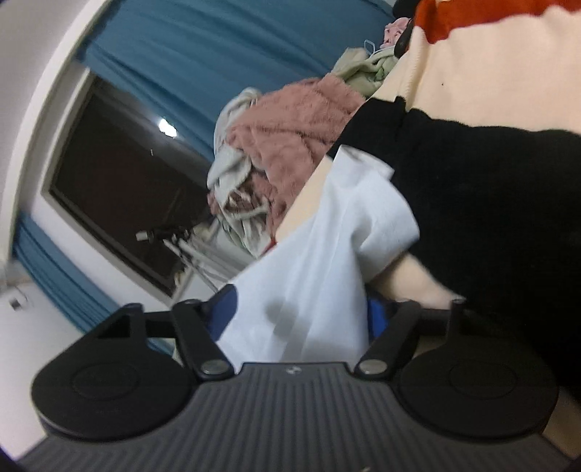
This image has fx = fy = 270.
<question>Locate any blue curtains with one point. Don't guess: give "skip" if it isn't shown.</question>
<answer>column 217, row 47</answer>
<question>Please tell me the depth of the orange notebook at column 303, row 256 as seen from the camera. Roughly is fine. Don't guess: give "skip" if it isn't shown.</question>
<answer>skip</answer>
